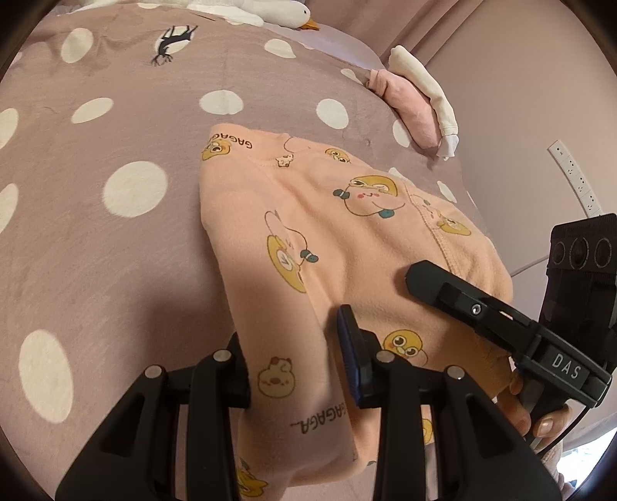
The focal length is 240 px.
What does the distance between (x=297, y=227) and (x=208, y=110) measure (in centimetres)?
25.4

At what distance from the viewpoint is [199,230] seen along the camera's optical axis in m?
0.18

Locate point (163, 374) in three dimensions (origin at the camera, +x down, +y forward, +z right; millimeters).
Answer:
(44, 64, -52)

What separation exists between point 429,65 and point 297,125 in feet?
4.40

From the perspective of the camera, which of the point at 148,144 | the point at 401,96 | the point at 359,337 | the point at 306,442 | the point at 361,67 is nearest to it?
the point at 306,442

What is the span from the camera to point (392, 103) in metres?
0.42

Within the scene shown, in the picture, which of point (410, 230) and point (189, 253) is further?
point (189, 253)

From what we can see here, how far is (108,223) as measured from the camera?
144mm

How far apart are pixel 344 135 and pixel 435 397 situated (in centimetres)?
40.4

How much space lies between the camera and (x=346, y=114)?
1.276ft

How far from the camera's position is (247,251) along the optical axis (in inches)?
3.70

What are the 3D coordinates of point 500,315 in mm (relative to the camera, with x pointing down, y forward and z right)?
(29, 77, 87)

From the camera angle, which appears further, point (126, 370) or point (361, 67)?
point (361, 67)

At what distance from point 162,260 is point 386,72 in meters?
0.53

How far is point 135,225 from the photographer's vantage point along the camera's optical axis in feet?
0.51

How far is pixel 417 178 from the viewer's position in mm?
428

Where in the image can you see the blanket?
(96, 251)

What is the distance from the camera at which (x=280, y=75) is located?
1.062 ft

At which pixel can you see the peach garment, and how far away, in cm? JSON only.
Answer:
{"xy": [347, 239], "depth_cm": 13.1}
